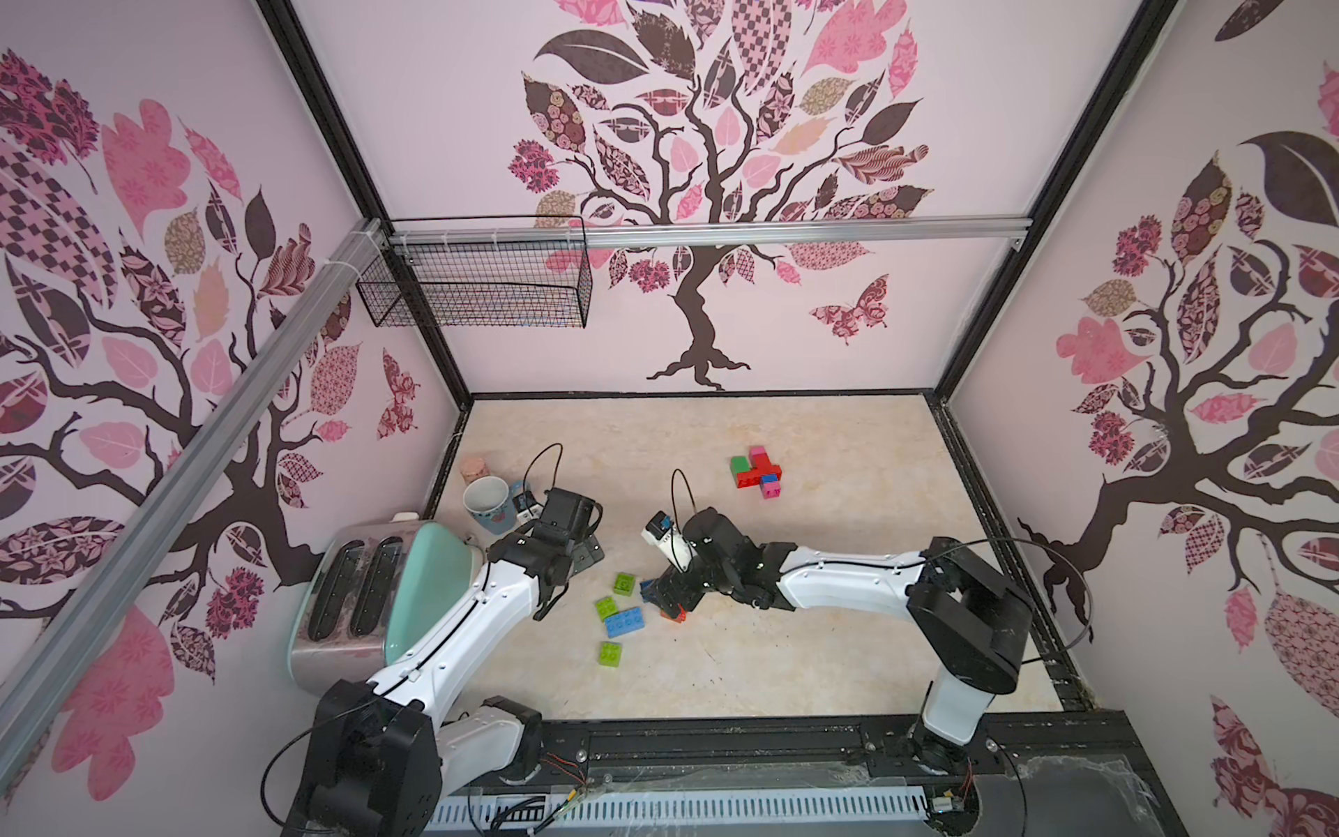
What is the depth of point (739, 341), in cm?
118.8
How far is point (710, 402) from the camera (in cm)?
124.0
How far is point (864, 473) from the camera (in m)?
1.092
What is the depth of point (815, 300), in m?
1.098
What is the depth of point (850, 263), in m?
1.030
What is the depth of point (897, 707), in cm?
80.2
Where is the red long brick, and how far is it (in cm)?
(745, 479), 105.6 cm
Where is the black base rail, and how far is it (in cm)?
(619, 752), 76.5 cm
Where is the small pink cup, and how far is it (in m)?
(472, 469), 0.956 m
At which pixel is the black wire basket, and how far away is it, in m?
(412, 285), 1.000 m
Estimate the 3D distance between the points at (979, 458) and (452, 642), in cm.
114.0
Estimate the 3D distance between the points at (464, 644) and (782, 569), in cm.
36.6
